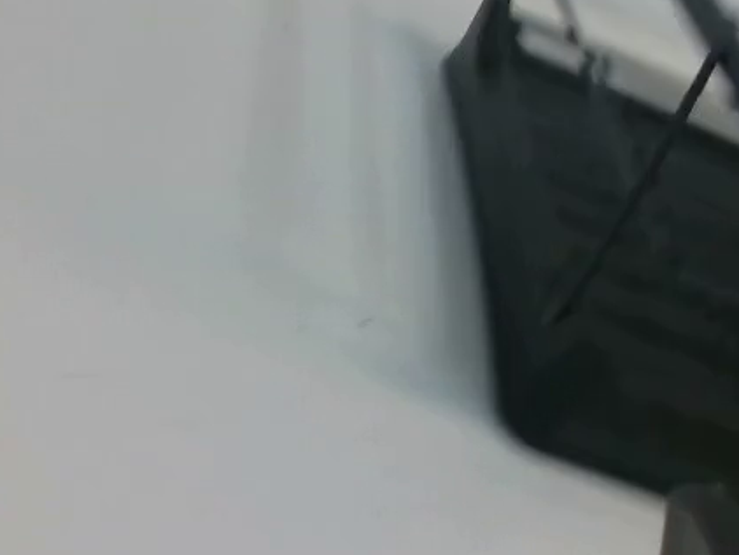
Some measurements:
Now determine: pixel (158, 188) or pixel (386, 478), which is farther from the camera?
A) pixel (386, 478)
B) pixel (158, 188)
B
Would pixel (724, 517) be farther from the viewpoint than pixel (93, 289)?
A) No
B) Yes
A
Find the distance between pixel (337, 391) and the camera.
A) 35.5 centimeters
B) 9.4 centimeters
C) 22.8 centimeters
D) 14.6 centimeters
A
